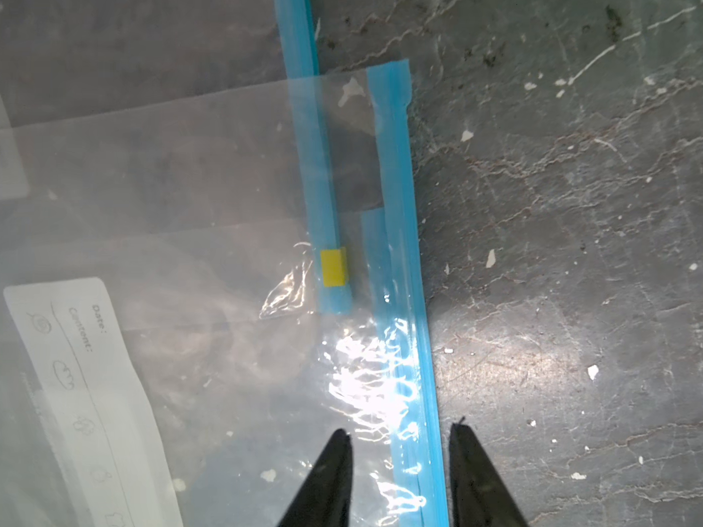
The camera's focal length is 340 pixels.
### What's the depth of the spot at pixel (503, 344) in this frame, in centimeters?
About 13.0 centimeters

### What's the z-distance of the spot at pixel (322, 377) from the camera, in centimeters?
About 15.2 centimeters

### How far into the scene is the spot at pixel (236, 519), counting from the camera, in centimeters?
About 18.1 centimeters

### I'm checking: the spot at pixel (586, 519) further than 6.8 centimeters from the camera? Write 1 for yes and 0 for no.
1

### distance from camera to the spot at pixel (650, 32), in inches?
About 3.8 inches

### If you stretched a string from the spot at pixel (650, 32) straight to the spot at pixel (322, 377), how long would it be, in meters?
About 0.172 meters

